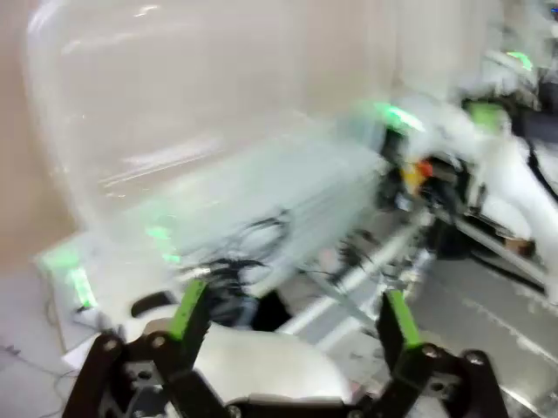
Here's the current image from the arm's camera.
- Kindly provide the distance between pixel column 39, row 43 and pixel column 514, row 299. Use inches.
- It's about 117.2 inches.
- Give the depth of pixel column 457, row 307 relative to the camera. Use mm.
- It's about 2269 millimetres away.
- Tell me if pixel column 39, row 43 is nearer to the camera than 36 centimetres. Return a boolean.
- True
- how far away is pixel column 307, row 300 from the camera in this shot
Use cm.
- Its depth is about 82.0 centimetres.
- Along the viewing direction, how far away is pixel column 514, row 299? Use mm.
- It's 2041 millimetres away.
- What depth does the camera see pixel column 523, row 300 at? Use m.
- Depth: 1.997 metres.
